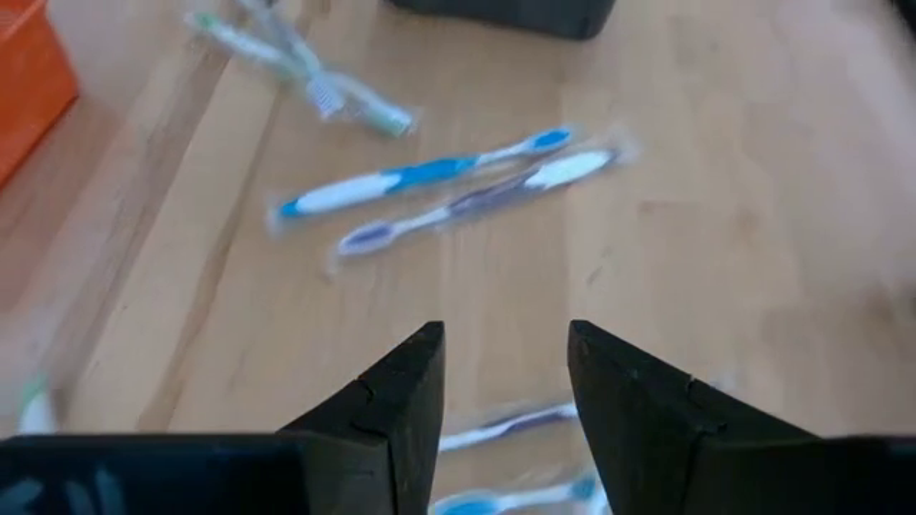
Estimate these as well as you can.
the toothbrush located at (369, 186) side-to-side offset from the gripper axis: 6.4 cm to the left
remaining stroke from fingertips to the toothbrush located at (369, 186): 17.1 cm
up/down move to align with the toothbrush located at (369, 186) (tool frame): 0.1 cm up
